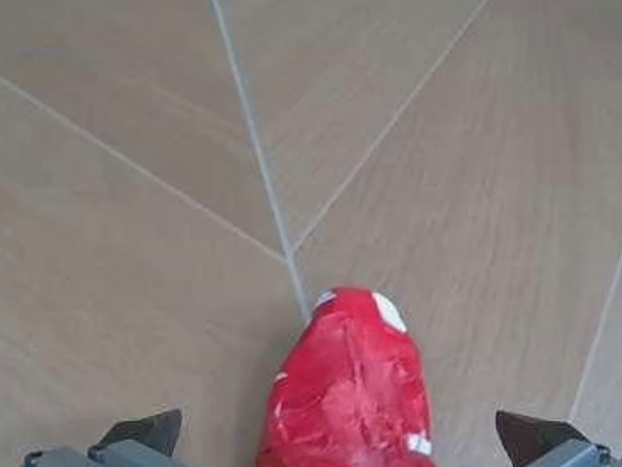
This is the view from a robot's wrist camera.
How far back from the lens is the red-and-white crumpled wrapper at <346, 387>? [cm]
Around 23.0 cm
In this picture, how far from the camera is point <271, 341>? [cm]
Around 24.8 cm
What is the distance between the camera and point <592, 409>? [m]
Around 0.267 m
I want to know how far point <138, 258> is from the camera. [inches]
Around 9.7 in
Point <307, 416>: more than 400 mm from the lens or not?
No
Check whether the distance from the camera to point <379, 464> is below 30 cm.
Yes
